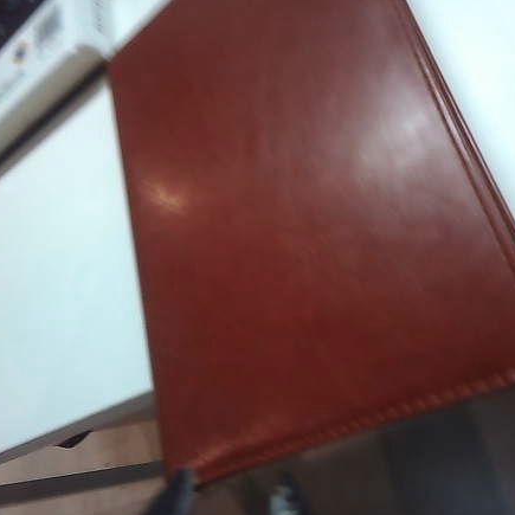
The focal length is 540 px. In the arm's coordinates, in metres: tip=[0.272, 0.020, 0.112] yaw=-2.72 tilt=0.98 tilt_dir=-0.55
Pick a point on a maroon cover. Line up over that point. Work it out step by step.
Maroon cover: pixel (342, 283)
Spot straight below the gripper: (415, 439)
Error right in the picture ≈ -0.022 m
Error up in the picture ≈ 0.045 m
Picture right, in the arm's axes = (cos(yaw), sin(yaw)) = (cos(-2.72), sin(-2.72)) = (-0.912, -0.409)
Picture up, in the arm's axes = (-sin(yaw), cos(yaw)) = (0.409, -0.912)
Move = error right × picture right + error up × picture up = -0.022 × (-0.912, -0.409) + 0.045 × (0.409, -0.912) = (0.038, -0.032) m
New position = tip + move = (0.272, 0.020) + (0.038, -0.032) = (0.310, -0.012) m
Distance to move = √(0.038² + (-0.032)²) = 0.050 m
Lined up already (within 0.02 m)? 0.050 ≥ 0.02, so no
